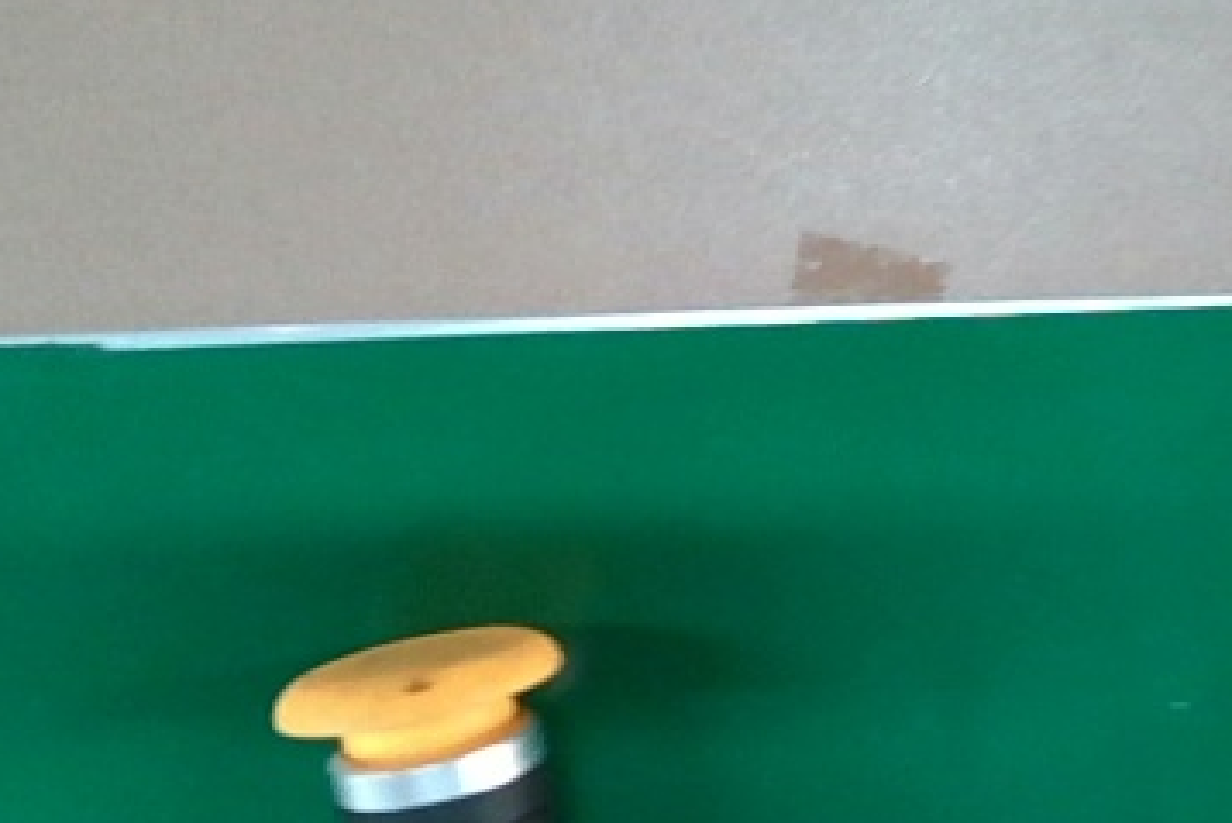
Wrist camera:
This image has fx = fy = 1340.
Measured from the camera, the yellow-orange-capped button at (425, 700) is 7 in away.
